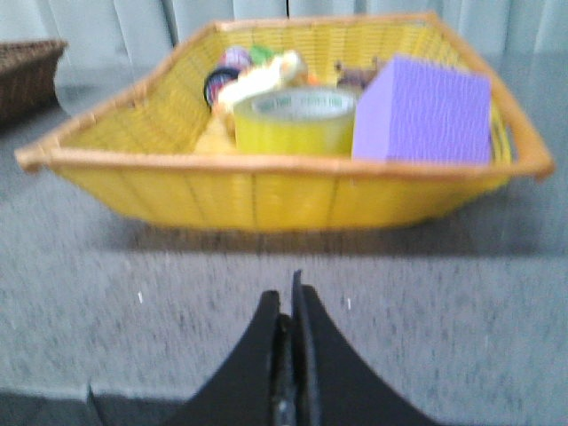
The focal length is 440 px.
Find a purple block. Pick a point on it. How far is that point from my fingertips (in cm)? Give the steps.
Where the fingertips would meet: pixel (292, 322), depth ≈ 11.7 cm
Purple block: pixel (422, 111), depth ≈ 24.6 cm
Ahead = object depth - fingertip depth = 24.6 - 11.7 = 12.9 cm
Right of the fingertips ≈ 7.6 cm
Down from the fingertips ≈ -8.3 cm
Straight-line distance = sqrt(ahead^2 + right^2 + down^2) = sqrt(12.9^2 + 7.6^2 + (-8.3)^2) = 17.1 cm
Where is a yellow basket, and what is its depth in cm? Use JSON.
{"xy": [158, 119], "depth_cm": 39.2}
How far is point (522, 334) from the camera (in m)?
0.21
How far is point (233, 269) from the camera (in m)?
0.26
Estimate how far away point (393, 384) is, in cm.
18.7
